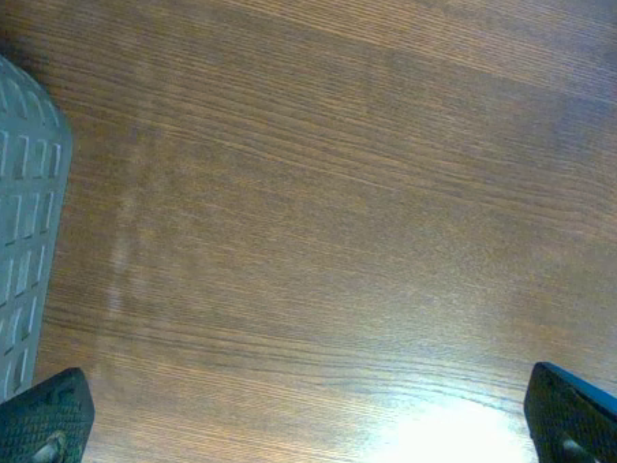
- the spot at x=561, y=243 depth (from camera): 14 inches
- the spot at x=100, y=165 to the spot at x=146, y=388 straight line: 7 inches
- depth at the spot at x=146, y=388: 14 inches
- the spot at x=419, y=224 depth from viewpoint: 14 inches
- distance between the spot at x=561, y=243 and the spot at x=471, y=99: 6 inches
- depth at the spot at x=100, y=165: 13 inches
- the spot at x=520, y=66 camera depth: 14 inches
